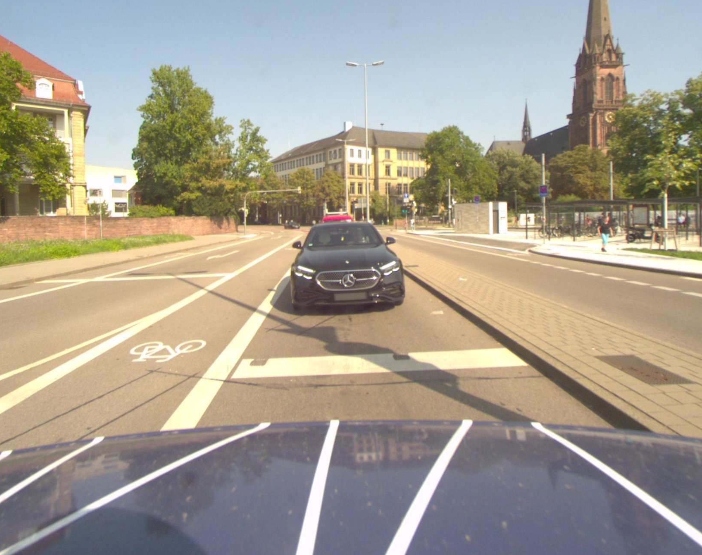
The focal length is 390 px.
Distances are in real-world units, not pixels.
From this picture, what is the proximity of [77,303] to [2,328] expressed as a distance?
2.05 metres

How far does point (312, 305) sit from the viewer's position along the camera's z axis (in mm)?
6056

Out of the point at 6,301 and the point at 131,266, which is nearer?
the point at 6,301

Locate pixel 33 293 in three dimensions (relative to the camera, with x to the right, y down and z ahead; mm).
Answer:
(-8592, 415, 10355)

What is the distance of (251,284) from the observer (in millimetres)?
10668

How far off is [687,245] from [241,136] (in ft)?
160

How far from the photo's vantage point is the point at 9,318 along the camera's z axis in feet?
25.3

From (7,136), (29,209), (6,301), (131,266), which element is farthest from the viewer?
(29,209)

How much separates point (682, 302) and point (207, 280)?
435 inches

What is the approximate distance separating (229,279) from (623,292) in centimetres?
976

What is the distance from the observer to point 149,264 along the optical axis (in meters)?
16.8

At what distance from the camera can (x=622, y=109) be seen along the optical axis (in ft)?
190

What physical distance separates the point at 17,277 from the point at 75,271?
1794mm

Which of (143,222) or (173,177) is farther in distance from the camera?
(173,177)

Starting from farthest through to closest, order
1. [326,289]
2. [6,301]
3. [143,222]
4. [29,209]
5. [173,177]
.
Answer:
1. [173,177]
2. [29,209]
3. [143,222]
4. [6,301]
5. [326,289]

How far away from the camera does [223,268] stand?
14408 millimetres

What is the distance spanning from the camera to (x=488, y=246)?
72.2 feet

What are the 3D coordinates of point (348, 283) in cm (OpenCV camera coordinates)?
(-6, 6, 592)

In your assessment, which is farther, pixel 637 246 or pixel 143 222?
pixel 143 222

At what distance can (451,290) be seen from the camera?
804 centimetres

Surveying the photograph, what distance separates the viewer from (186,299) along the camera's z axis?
8.87m

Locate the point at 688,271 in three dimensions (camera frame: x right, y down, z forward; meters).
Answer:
(9.17, -0.24, 11.21)

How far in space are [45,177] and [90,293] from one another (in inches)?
1205
